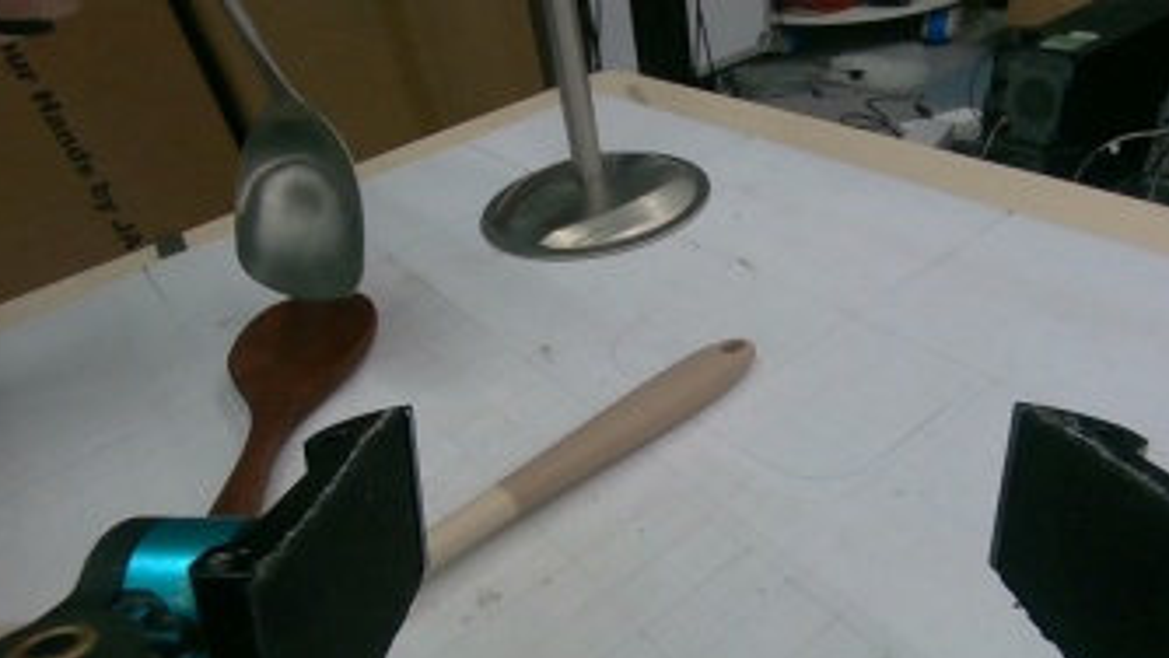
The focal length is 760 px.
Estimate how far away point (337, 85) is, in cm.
167.7
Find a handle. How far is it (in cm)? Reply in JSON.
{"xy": [684, 390], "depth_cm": 31.0}
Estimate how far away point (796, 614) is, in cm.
24.0
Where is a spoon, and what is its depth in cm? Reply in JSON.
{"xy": [299, 215], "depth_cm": 31.3}
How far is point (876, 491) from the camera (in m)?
0.273
